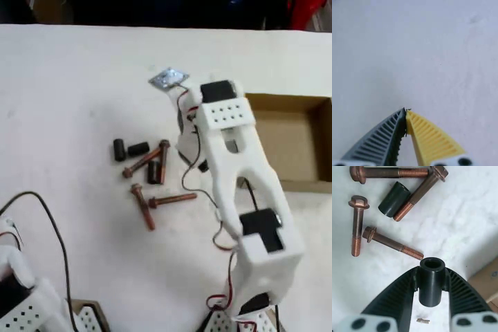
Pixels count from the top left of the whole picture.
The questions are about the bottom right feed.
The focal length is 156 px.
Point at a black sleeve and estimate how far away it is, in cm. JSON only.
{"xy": [432, 285], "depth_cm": 12.2}
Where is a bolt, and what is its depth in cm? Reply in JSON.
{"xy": [421, 192], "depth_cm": 15.2}
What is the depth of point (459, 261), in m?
0.198
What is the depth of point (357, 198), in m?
0.156
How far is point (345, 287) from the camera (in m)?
0.218
